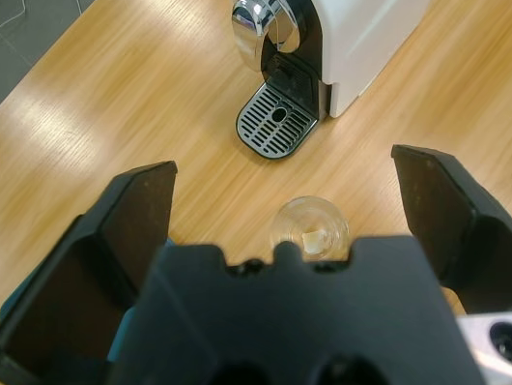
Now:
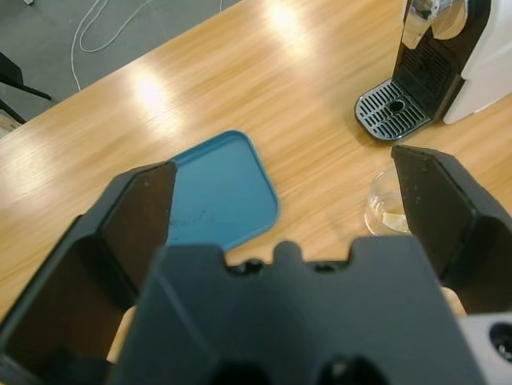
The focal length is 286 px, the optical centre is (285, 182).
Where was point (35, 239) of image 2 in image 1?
out of view
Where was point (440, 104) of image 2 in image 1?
[319, 106]
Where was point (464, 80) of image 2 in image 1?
[329, 85]
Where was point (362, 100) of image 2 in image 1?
[242, 118]
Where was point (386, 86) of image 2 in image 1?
[262, 94]
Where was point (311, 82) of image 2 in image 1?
[182, 108]
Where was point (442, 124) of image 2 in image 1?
[331, 119]
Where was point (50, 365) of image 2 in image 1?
on the gripper
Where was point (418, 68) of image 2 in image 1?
[282, 75]
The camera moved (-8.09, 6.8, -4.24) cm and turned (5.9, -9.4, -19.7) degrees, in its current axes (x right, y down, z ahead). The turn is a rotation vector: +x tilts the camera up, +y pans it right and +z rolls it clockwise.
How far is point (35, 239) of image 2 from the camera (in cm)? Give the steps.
Match in image 1: out of view, so can't triangulate
Depth ≈ 44.6 cm
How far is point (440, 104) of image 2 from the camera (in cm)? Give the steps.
Match in image 1: (319, 106)
Lens distortion: small
Without the rotation = (319, 106) rotated by (-5.9, 9.4, 19.7) degrees = (385, 158)
Disparity in x = 385 − 440 = -55 px
Pixels from centre = 385 − 285 = 100 px
Depth = (focal length × move right − pixels from centre × move ahead) ÷ disparity = (286 × (-8.09) − 100 × (-4.24)) ÷ (-55) = (-2313.74 − (-424)) ÷ (-55) = -1889.74 ÷ (-55) = 34.4 cm
